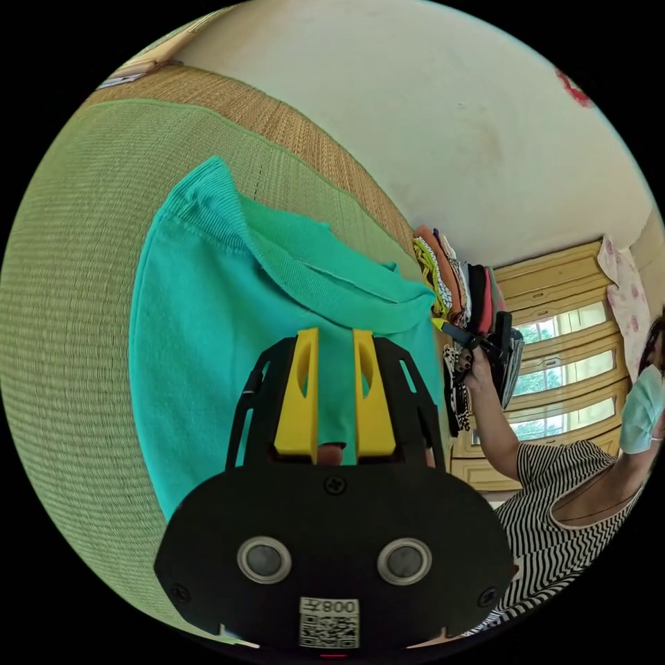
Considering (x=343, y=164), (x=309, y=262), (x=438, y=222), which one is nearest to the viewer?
(x=309, y=262)

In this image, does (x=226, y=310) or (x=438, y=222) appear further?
(x=438, y=222)

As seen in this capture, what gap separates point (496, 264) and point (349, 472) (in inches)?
84.85

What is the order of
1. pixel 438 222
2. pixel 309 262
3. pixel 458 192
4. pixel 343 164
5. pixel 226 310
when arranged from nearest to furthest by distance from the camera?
1. pixel 226 310
2. pixel 309 262
3. pixel 343 164
4. pixel 458 192
5. pixel 438 222

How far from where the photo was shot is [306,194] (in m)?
0.314

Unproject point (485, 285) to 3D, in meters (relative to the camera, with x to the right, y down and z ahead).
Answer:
(1.034, -0.363, 1.079)

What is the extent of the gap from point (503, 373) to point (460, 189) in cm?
113.5

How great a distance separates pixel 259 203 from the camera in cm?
23.2

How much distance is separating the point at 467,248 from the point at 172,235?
1661mm

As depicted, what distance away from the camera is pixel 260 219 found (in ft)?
0.683

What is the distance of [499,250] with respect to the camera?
115.8 centimetres

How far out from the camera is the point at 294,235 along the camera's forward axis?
0.245 meters

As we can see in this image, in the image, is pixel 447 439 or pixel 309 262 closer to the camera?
pixel 309 262

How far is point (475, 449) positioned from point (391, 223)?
207.6cm

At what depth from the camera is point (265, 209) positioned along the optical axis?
0.216 meters

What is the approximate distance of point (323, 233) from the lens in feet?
0.948

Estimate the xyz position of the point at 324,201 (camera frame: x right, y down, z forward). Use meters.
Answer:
(-0.022, -0.288, 0.356)

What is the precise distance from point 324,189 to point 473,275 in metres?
1.254

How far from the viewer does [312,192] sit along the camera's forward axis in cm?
32.9

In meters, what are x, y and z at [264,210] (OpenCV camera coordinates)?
(-0.092, -0.167, 0.215)

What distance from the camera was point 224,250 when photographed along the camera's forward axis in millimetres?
172

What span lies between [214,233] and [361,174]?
0.681m

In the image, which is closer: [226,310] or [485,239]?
[226,310]
